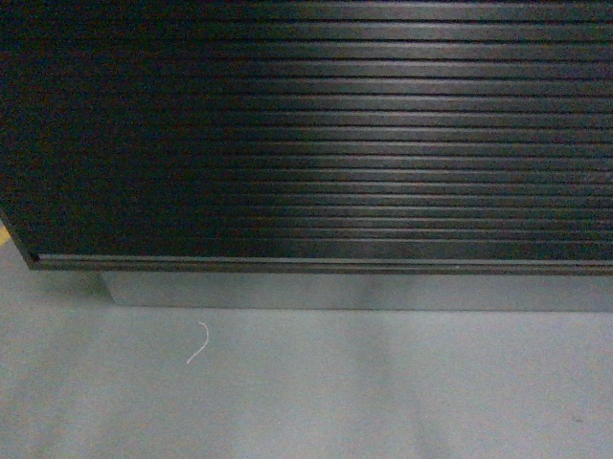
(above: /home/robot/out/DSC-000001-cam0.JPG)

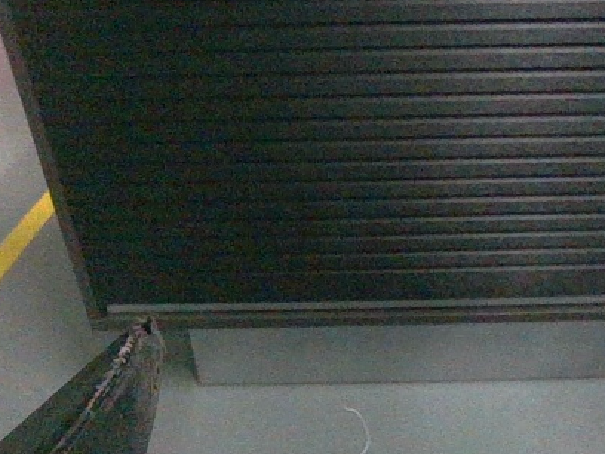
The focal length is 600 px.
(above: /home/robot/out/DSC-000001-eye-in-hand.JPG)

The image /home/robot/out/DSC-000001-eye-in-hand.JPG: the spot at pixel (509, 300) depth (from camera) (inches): 27.0
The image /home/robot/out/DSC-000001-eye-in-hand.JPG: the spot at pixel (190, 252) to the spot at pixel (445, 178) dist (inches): 11.6
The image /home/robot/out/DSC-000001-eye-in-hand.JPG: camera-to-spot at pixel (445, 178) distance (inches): 23.7
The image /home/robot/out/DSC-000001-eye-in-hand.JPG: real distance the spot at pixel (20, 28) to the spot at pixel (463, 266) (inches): 19.5
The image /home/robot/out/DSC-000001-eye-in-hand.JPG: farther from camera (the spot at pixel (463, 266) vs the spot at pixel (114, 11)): spot at pixel (463, 266)
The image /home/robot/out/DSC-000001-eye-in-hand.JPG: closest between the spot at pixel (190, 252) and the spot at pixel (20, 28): spot at pixel (20, 28)
